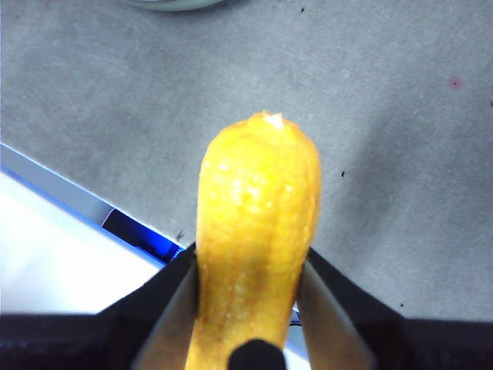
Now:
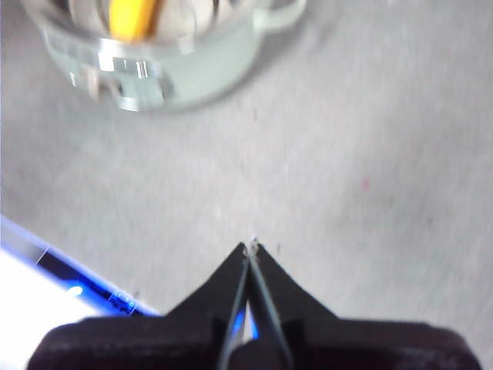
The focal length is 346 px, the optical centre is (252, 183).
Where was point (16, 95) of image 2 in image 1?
[32, 23]
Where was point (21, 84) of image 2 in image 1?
[37, 10]
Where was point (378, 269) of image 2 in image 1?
[477, 188]
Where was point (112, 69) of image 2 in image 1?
out of view
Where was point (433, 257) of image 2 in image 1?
out of view
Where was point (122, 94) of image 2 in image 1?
out of view
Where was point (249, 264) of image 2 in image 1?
on the gripper
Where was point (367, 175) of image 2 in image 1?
[454, 69]
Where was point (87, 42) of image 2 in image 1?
out of view
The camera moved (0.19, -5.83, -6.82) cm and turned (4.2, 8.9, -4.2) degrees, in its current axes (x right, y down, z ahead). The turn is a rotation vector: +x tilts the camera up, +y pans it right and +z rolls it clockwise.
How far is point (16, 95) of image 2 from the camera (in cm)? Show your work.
Match in image 1: (32, 23)
Lens distortion: small
Corrected for the turn = (32, 23) rotated by (-4.2, -8.9, 4.2) degrees = (-29, 17)
Parallax in y = 17 - 95 = -78 px
Pixels from centre = 17 - 183 = -166 px
Depth = (focal length * move down - pixels from centre * move ahead) / parallax = (346 * (-5.83) - (-166) * (-6.82)) / (-78) = (-2017.18 - 1132.12) / (-78) = -3149.3 / (-78) = 40.4 cm
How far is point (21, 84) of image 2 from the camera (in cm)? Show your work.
Match in image 1: (37, 10)
Lens distortion: small
Corrected for the turn = (37, 10) rotated by (-4.2, -8.9, 4.2) degrees = (-22, 5)
Parallax in y = 5 - 84 = -79 px
Pixels from centre = 5 - 183 = -178 px
Depth = (focal length * move down - pixels from centre * move ahead) / parallax = (346 * (-5.83) - (-178) * (-6.82)) / (-79) = (-2017.18 - 1213.96) / (-79) = -3231.14 / (-79) = 40.9 cm
